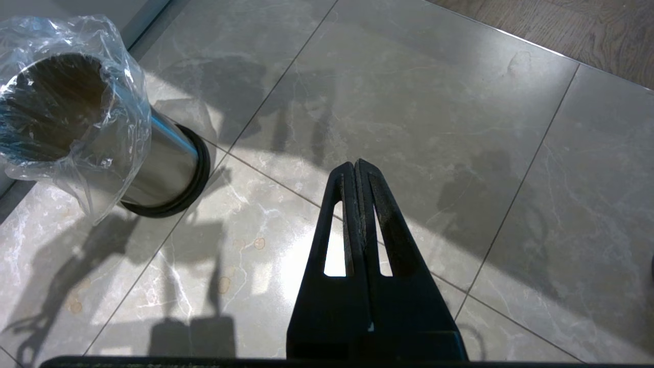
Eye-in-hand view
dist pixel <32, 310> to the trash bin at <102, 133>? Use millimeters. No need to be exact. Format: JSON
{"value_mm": 513}
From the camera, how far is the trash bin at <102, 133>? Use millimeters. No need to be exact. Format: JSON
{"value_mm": 464}
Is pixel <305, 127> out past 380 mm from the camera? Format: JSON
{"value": true}
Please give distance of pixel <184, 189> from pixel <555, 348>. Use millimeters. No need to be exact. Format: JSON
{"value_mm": 780}
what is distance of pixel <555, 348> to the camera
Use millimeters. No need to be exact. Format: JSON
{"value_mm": 587}
